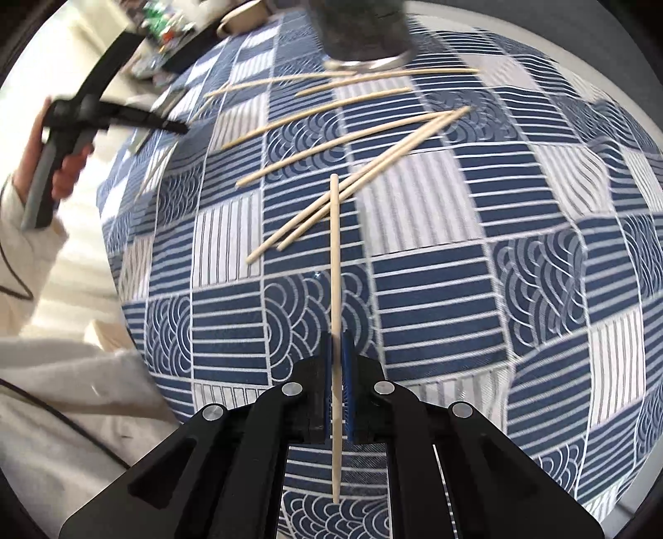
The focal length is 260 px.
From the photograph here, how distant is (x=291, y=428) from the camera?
0.220ft

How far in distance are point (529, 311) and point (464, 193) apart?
0.086 meters

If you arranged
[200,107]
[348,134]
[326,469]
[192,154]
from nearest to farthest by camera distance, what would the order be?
[326,469]
[348,134]
[192,154]
[200,107]

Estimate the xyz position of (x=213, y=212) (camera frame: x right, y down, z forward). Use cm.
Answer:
(-10.5, -5.6, 20.5)

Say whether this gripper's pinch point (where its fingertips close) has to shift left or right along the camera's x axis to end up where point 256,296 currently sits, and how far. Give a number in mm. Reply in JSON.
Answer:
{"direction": "left", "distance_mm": 52}

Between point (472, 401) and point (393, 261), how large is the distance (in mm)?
96

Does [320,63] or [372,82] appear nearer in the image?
[372,82]

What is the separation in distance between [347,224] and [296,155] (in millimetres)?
77

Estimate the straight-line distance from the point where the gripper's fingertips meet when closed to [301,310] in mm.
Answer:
38

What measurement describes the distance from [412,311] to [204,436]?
0.119 metres

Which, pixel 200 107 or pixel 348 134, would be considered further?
pixel 200 107

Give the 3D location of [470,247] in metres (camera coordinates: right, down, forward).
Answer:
(0.083, -0.017, 0.136)

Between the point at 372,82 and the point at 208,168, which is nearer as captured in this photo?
the point at 372,82

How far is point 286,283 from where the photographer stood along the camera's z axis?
0.166 m

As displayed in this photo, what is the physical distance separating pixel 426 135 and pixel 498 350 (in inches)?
6.05

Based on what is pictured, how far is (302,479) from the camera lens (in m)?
0.128

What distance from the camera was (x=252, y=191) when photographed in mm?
195

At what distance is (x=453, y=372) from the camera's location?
12.3 cm

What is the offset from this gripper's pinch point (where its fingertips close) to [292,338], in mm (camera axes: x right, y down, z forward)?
(-25, 3, 26)

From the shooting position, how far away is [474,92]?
0.518 feet

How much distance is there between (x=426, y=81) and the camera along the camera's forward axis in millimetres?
175

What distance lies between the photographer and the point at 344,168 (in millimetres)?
174

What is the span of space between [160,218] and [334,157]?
0.201 meters

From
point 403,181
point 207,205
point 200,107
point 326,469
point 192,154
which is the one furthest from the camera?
point 200,107

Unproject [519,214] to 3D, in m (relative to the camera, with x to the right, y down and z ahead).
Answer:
(0.122, -0.040, 0.129)

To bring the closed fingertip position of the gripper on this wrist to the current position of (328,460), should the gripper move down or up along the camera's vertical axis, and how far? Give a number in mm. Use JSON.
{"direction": "down", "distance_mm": 78}

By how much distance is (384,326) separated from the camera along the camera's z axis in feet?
0.462
